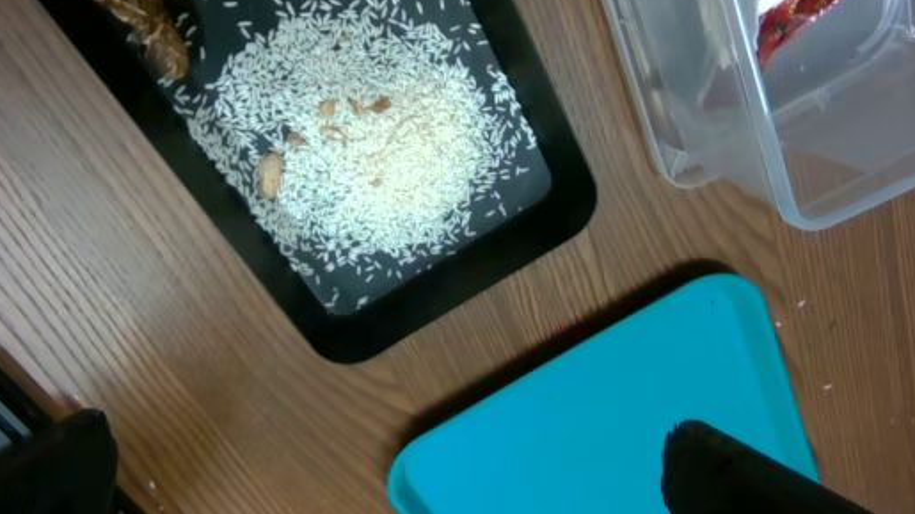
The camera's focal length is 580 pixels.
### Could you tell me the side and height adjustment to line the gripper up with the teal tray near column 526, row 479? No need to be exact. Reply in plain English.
Before approaching the teal tray near column 526, row 479, the arm must first move 10cm to the right and 30cm down.

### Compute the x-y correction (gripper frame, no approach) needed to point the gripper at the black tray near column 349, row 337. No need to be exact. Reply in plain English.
To center the black tray near column 349, row 337 on the tool axis, the gripper moves 3cm to the left and 14cm down.

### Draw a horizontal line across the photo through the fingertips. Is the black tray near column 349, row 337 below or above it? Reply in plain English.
The black tray near column 349, row 337 appears above the fingertips in the photo.

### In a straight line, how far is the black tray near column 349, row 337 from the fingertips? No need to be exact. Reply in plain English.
Straight-line range from the fingertips to the black tray near column 349, row 337: 27cm.

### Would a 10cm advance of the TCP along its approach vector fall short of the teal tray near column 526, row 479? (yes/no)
yes

